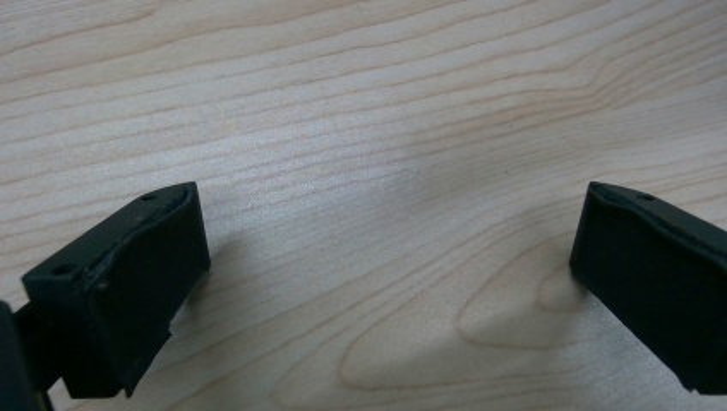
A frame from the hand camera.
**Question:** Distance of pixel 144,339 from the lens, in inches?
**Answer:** 2.6

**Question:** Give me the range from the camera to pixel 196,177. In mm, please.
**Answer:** 113

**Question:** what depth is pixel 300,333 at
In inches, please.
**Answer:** 3.8

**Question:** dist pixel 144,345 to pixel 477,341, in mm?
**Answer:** 77

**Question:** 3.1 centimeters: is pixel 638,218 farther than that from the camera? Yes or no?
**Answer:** Yes.

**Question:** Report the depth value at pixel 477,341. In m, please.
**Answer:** 0.098

